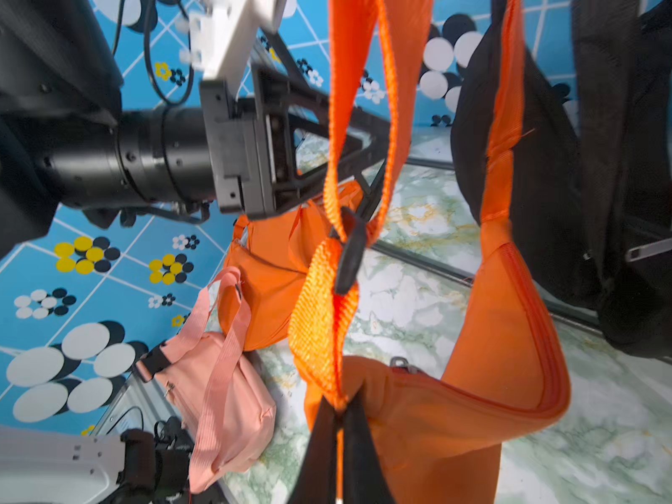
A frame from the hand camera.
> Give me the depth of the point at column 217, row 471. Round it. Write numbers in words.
Fifteen inches
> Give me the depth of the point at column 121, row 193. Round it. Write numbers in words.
Seven inches
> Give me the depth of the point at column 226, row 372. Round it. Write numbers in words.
Nineteen inches
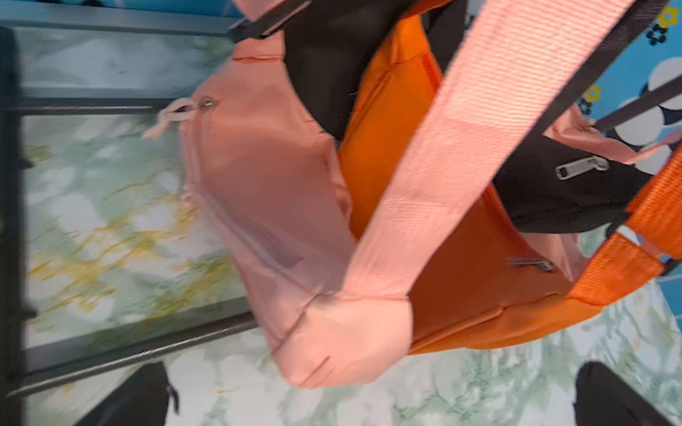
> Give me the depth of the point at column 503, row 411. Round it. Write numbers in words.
Eighteen inches
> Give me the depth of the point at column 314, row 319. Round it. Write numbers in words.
Nine inches
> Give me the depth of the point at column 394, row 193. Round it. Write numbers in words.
Six inches
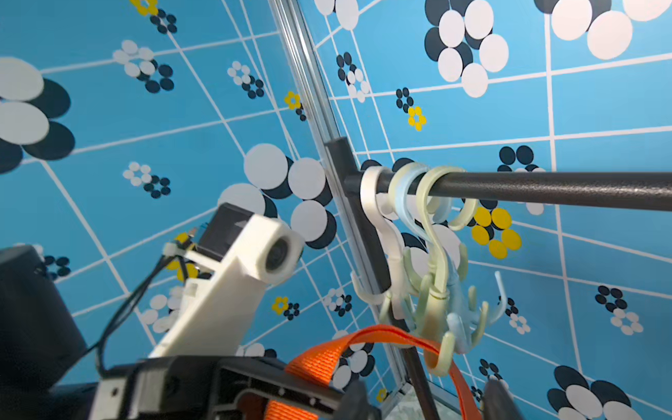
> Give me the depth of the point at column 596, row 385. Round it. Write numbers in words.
Seventeen inches
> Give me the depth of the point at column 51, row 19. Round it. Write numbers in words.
Twenty-one inches
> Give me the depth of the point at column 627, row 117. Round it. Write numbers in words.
Twelve inches
